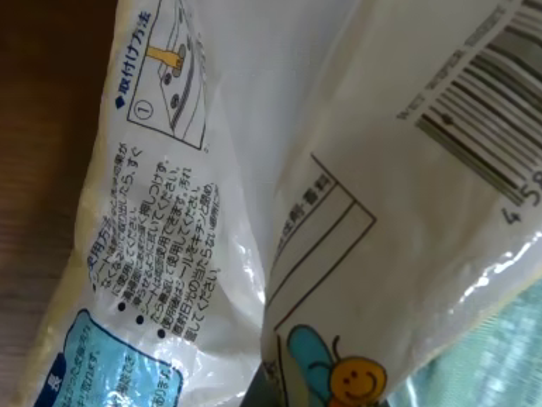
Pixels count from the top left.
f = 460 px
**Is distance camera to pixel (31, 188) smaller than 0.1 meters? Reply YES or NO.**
NO

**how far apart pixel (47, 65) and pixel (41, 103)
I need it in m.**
0.011

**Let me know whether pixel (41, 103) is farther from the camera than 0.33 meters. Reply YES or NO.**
NO

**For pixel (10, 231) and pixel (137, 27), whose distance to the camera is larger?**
pixel (10, 231)

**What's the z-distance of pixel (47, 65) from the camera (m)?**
0.129

